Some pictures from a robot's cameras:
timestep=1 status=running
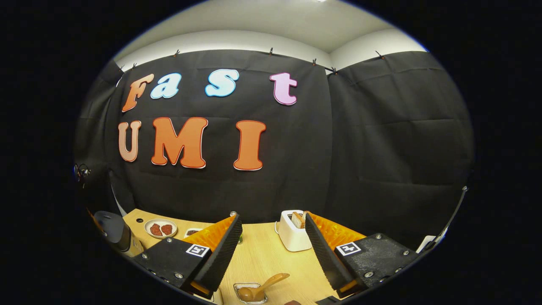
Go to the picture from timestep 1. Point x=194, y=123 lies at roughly 26 in from the camera.
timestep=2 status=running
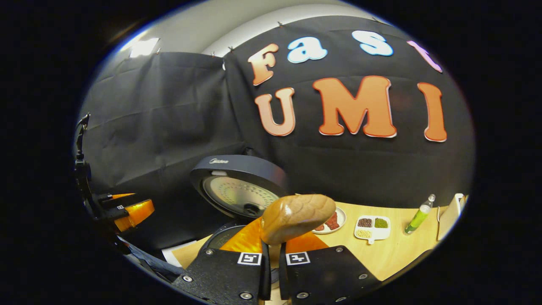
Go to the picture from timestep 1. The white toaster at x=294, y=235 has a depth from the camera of 17 in.
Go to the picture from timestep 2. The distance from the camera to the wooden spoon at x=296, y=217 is 3 in.
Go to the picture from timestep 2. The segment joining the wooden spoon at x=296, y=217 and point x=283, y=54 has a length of 37 in.
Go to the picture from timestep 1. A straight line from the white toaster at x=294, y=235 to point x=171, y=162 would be 30 in long.
